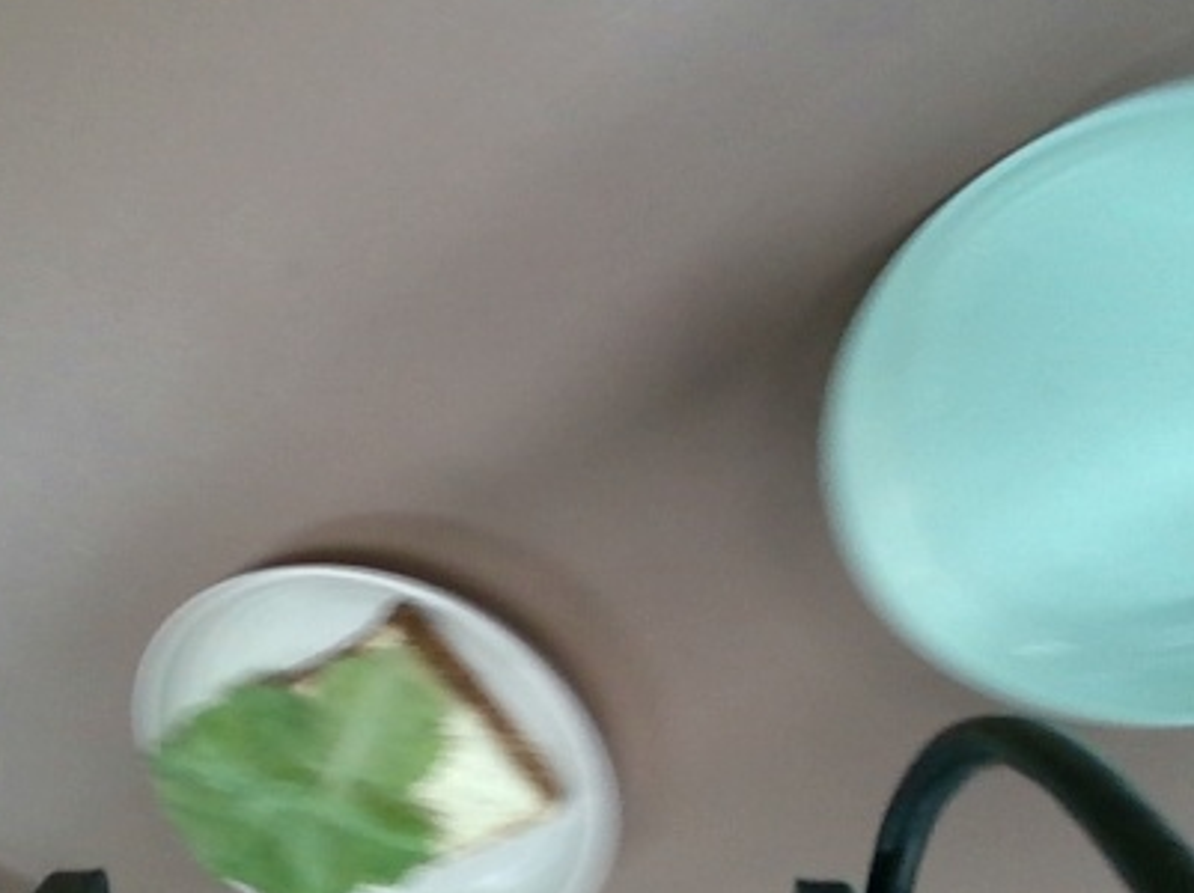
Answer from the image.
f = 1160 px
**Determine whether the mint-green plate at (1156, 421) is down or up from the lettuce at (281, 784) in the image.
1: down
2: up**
2

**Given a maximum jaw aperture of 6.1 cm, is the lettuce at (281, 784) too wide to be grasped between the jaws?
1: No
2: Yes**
2

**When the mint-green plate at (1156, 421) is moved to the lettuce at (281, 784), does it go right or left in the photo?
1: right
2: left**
2

